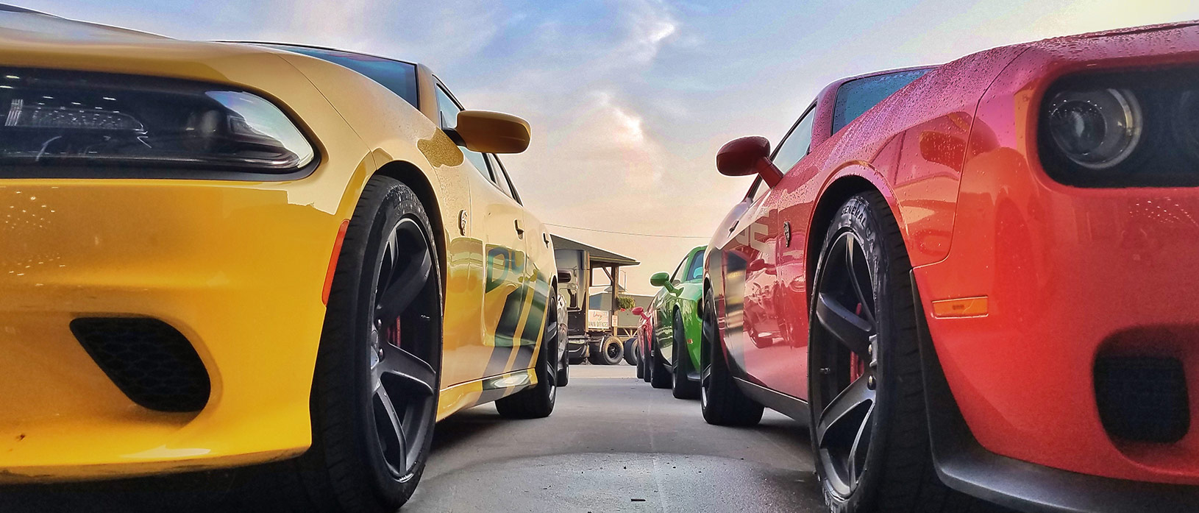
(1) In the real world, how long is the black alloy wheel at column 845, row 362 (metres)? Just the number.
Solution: 0.59
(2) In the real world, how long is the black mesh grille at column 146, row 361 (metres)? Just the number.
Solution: 0.26
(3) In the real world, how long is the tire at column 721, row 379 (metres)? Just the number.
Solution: 0.59
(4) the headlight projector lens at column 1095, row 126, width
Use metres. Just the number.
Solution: 0.14
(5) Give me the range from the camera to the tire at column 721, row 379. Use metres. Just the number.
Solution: 3.82
